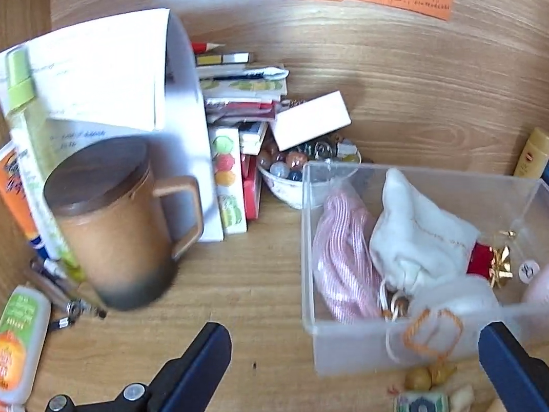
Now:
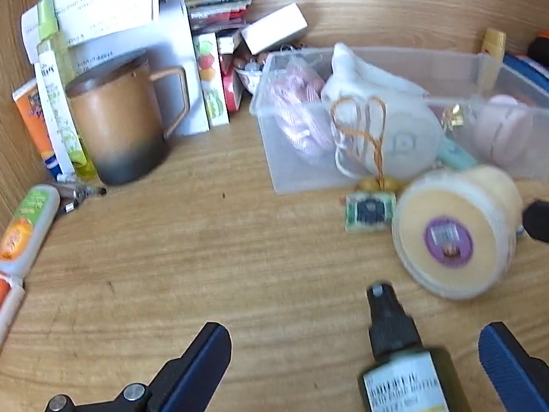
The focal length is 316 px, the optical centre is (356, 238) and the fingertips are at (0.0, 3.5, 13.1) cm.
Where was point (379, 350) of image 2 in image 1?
out of view
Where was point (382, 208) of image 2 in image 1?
[433, 411]
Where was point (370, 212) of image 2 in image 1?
out of view
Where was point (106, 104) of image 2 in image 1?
[99, 232]
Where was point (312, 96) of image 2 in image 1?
[359, 242]
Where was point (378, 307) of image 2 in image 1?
out of view
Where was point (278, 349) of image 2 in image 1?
out of view
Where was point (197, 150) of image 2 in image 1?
[212, 273]
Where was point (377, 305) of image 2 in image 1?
out of view
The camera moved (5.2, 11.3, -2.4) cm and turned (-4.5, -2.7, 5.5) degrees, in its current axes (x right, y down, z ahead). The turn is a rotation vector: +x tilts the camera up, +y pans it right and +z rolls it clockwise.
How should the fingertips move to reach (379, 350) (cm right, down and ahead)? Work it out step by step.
Match in image 1: out of view, so can't triangulate
Depth ≈ 12.7 cm
Right of the camera ≈ 1.0 cm
Down from the camera ≈ 4.7 cm
From the fingertips = (right, down, depth) - fingertips = (1.0, 4.7, 12.7) - (0.0, 3.5, 13.1) = (1.0, 1.2, -0.4) cm
Between the fingers? maybe
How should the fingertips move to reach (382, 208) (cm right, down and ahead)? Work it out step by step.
Match in image 1: (433, 411)
Lens distortion: too large to triangulate
Depth ≈ 21.0 cm
Right of the camera = (x - centre x) · depth / focal length = (382 - 356) · 21.0 / 316 = 1.7 cm
Down from the camera = (y - centre y) · depth / focal length = (208 - 238) · 21.0 / 316 = -2.0 cm
From the fingertips = (right, down, depth) - fingertips = (1.7, -2.0, 21.0) - (0.0, 3.5, 13.1) = (1.7, -5.5, 7.9) cm
Between the fingers? no
